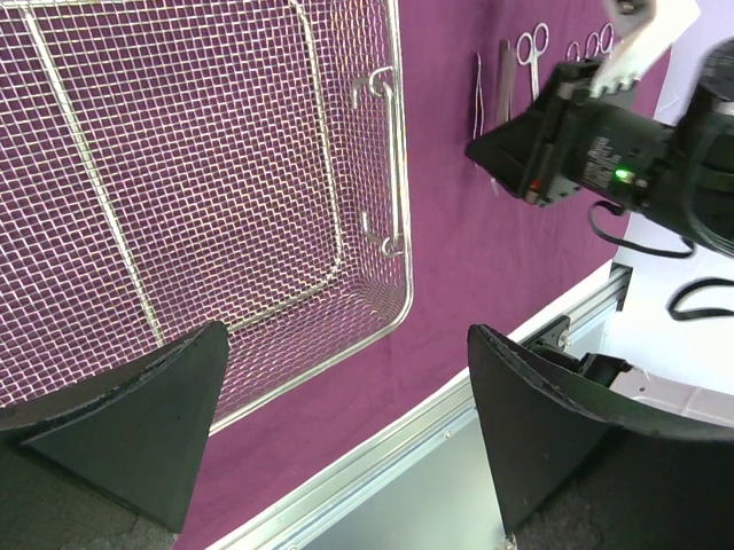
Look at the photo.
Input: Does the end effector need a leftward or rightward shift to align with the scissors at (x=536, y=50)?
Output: Right.
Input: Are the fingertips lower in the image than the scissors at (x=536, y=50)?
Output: Yes.
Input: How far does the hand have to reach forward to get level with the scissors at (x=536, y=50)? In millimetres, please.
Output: ~380 millimetres.
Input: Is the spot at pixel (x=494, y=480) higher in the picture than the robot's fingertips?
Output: No.
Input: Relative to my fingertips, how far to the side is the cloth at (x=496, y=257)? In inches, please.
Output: 6.0 inches to the right.
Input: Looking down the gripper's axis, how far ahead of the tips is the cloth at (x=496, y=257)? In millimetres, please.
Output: ~273 millimetres.
